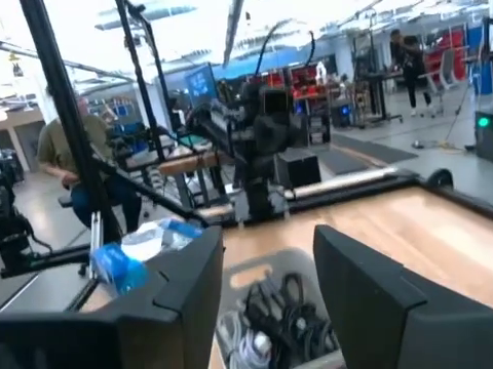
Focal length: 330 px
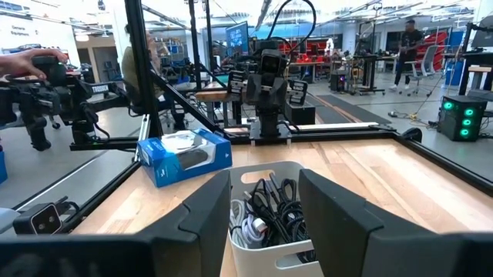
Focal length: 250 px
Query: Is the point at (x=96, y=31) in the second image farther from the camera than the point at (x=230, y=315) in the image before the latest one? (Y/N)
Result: Y.
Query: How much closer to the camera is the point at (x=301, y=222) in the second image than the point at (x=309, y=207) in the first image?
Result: 47.0 centimeters.
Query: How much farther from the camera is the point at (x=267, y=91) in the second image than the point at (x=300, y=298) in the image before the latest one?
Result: 21.5 centimeters.
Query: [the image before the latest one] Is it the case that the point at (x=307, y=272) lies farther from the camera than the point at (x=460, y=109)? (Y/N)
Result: N.
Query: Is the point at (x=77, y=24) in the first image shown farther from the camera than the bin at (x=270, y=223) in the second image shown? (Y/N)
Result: Y.
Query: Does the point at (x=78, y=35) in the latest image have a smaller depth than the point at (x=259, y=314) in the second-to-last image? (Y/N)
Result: N.
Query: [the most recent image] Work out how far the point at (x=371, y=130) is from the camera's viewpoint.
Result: About 77.6 centimeters.
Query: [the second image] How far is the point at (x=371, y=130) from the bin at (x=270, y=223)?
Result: About 58.0 centimeters.
